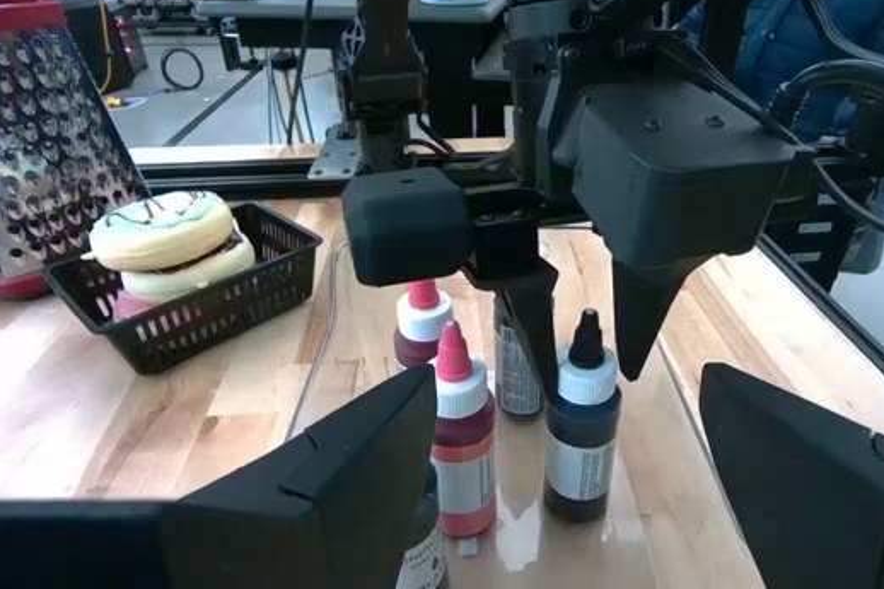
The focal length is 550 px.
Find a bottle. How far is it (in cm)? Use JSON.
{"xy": [582, 408], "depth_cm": 24.0}
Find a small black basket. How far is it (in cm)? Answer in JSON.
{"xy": [159, 338], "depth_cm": 35.6}
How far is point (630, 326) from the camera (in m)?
0.249
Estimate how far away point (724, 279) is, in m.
0.483
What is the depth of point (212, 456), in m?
0.314
